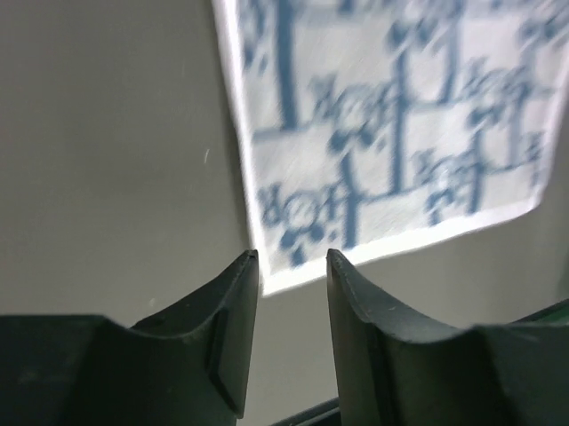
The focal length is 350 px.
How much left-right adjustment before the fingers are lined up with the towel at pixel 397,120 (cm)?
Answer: right 6.8 cm
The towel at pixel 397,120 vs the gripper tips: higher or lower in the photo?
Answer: higher
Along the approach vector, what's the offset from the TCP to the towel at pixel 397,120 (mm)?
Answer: 108 mm
